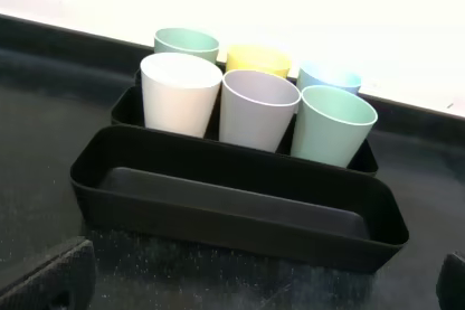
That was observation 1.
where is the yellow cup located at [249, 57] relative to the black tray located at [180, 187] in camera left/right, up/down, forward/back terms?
6.4 cm right; 13.9 cm up; 7.2 cm forward

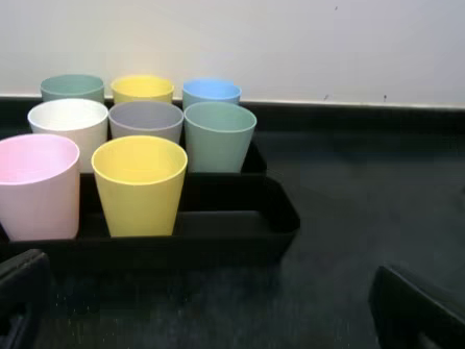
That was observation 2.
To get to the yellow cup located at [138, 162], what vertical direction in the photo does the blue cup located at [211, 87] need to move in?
Down

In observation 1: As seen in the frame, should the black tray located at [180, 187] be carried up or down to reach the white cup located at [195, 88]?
Up

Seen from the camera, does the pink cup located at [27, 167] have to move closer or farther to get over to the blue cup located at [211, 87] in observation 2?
Farther

